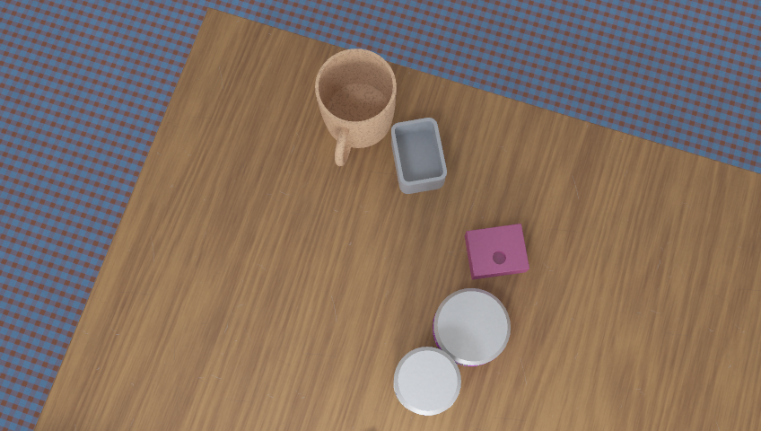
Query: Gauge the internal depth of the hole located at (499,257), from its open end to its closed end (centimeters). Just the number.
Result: 0.8
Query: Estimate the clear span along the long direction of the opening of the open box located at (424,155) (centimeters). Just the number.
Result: 6.8
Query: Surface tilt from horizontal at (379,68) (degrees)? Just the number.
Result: 89
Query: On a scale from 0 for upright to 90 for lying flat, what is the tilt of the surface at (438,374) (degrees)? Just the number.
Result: 90
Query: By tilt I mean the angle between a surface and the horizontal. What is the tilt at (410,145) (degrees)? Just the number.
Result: 0
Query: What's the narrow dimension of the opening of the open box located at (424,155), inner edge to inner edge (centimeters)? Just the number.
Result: 4.6
